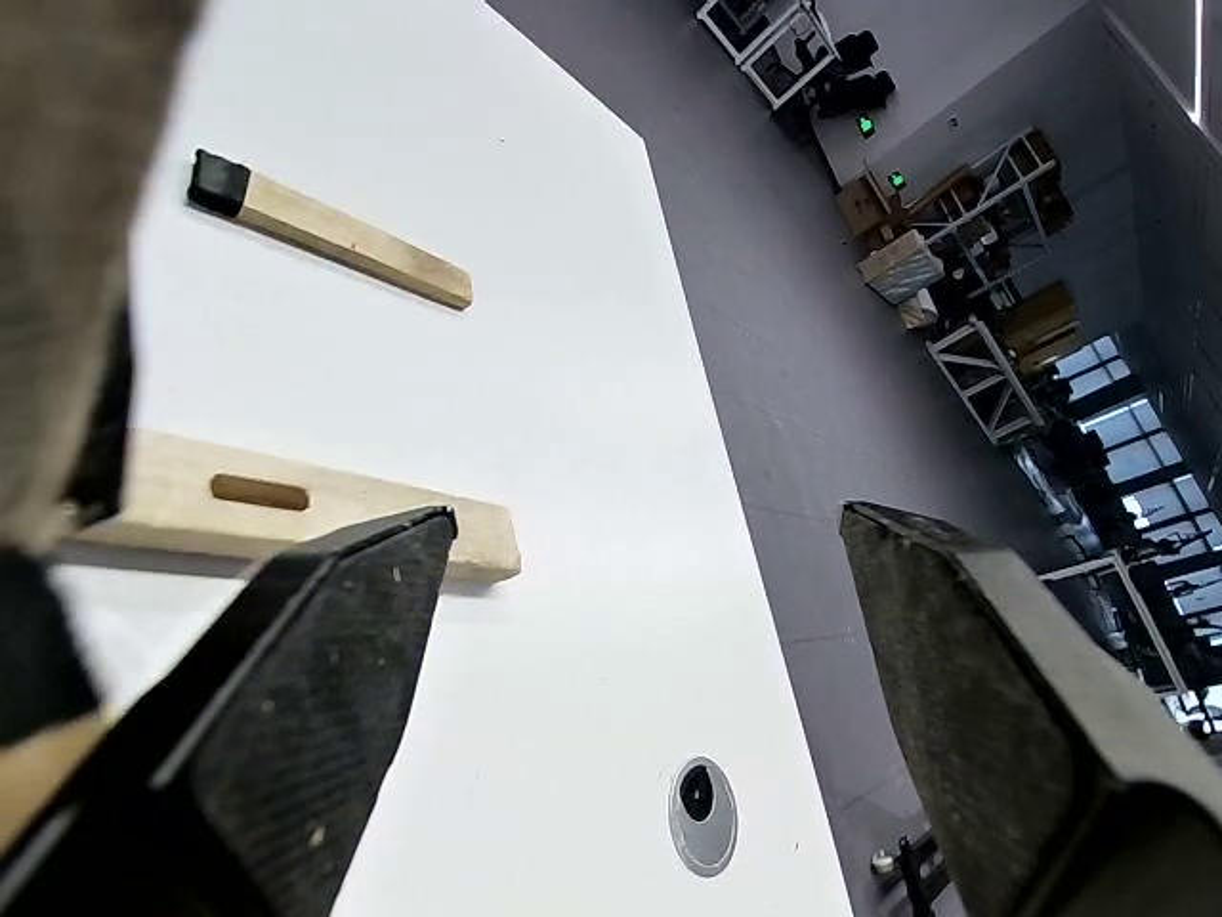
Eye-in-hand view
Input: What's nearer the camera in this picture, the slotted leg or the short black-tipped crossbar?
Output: slotted leg
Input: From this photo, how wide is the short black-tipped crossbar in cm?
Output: 2.8
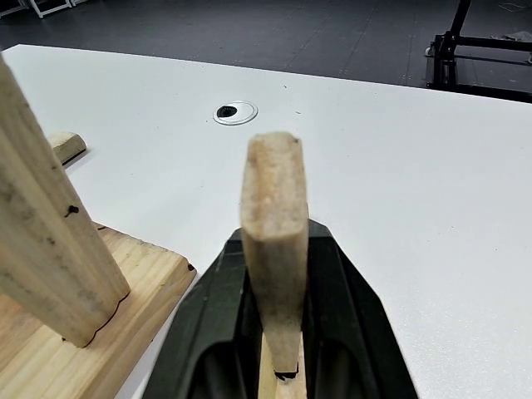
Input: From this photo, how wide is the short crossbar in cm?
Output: 1.4
